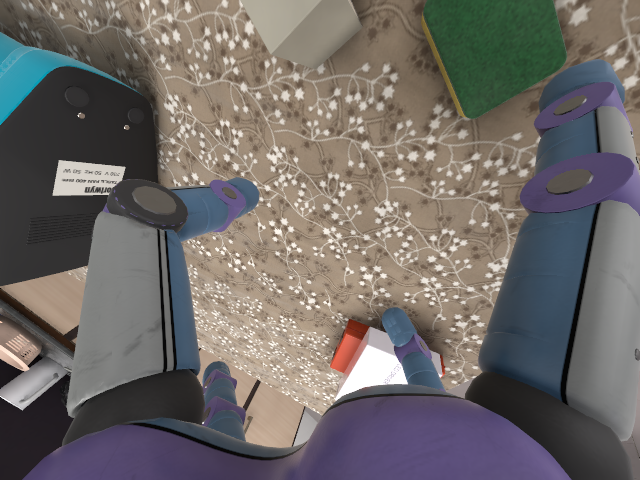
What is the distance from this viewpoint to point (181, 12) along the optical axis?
24.3 cm

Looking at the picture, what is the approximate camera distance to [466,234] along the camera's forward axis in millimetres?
272

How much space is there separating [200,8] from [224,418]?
36.8cm

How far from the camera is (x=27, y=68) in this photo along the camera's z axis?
0.686 ft

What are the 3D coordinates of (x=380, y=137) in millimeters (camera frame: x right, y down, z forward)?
(66, -112, 246)

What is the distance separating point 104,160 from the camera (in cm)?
28.7

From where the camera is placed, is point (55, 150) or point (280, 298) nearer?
point (55, 150)

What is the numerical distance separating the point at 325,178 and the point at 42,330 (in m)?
1.581

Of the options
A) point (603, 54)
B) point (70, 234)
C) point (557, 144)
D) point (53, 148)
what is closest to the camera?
point (557, 144)

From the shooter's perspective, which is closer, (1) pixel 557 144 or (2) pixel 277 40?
(1) pixel 557 144

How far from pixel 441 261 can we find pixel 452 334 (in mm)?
144

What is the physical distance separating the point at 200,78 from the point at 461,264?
40.1cm

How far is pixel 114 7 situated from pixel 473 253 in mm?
518

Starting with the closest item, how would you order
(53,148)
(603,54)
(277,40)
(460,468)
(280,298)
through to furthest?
(460,468), (277,40), (603,54), (53,148), (280,298)

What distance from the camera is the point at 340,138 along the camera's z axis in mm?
259

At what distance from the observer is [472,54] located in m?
0.171

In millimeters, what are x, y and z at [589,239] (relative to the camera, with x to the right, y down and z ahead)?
(60, 0, 50)

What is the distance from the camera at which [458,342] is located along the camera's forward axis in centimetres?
36.3

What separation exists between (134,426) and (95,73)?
0.351 m

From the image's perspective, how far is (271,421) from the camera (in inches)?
68.16

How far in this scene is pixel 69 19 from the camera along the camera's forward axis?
0.284 m

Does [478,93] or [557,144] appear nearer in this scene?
[557,144]

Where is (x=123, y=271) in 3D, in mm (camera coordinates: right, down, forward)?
(-49, 8, 56)
